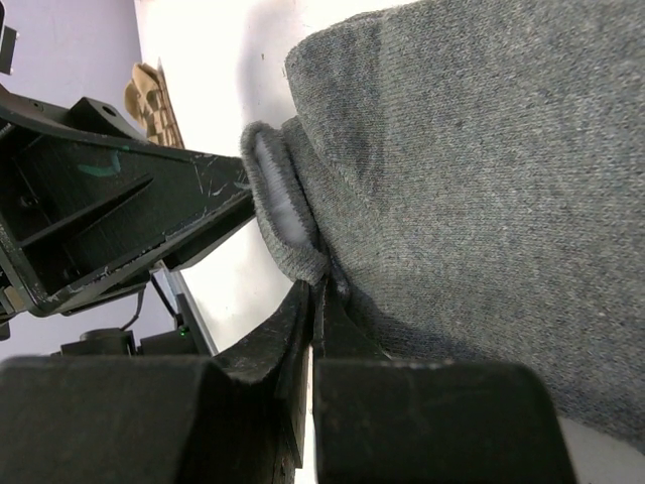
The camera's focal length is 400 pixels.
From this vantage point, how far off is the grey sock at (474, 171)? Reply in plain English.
Somewhere near 8.8 centimeters.
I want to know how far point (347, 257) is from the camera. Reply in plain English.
Point (347, 257) sits about 13.3 centimeters away.
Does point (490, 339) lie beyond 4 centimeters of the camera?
Yes
